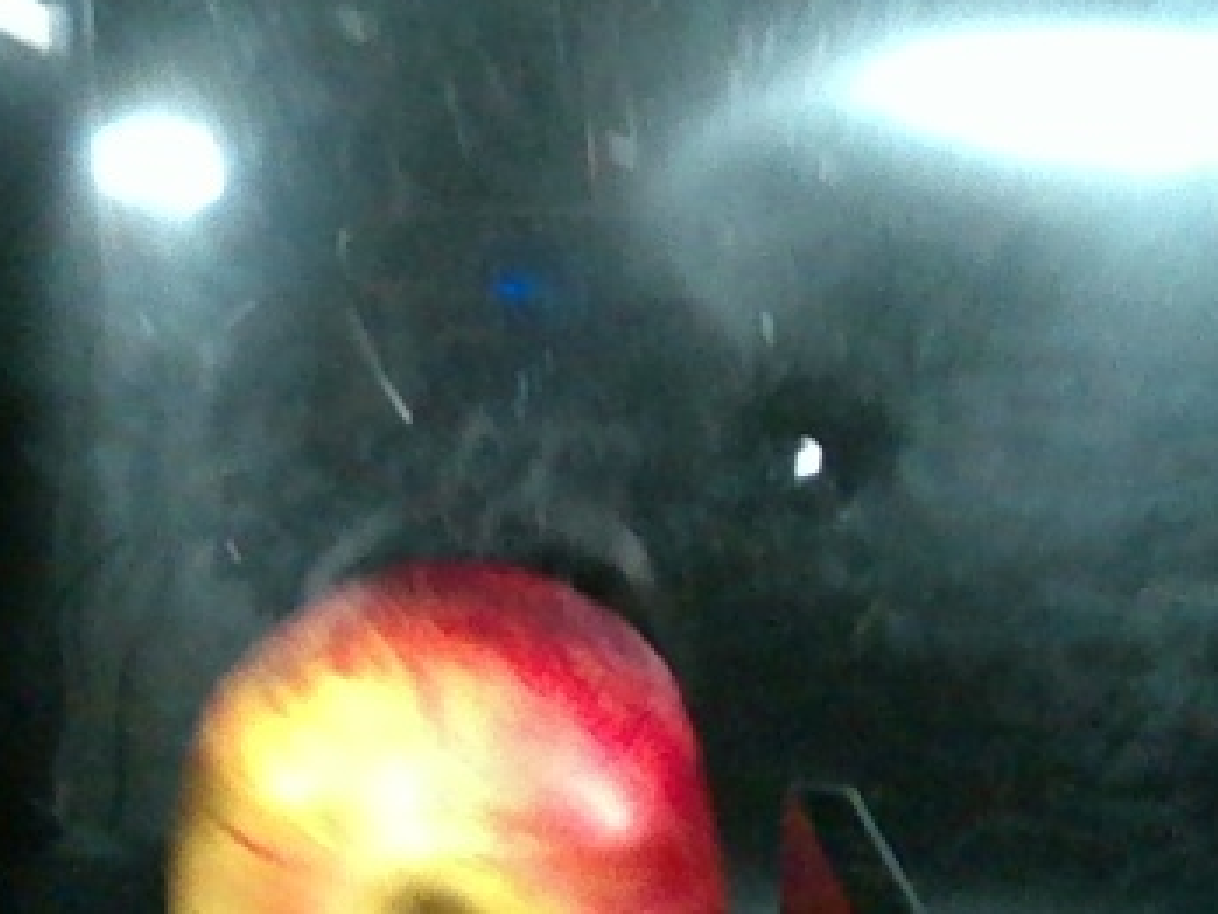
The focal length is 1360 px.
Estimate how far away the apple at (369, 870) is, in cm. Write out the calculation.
Actual size: about 6.4 cm
Endpoints: (169, 870), (722, 870)
Size in pixels = 722 - 169 = 553 px
Depth = focal length * actual size / size in pixels = 1360 * 6.4 / 553 = 15.7 cm
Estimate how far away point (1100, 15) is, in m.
0.198
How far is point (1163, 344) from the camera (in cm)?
20.0
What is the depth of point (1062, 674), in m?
0.205
